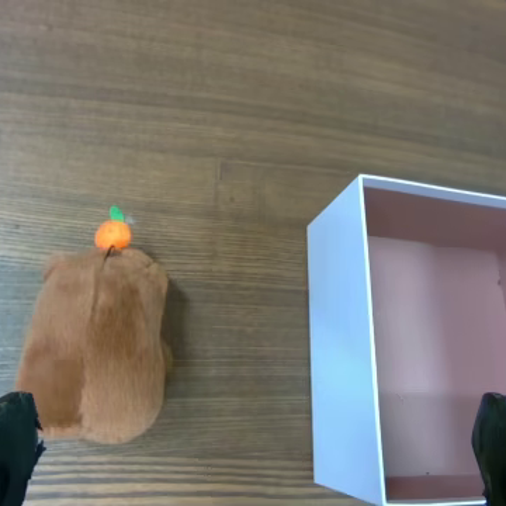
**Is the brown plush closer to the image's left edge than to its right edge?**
yes

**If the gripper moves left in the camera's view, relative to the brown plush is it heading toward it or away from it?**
toward it

